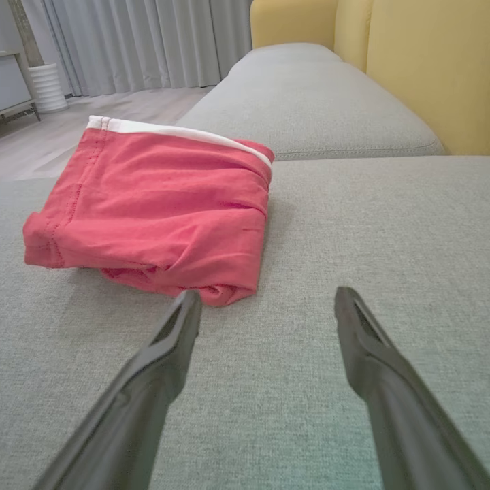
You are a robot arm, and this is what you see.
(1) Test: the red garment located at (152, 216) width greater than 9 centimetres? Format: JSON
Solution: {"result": true}
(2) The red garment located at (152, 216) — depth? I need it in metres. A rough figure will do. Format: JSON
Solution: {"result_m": 0.23}
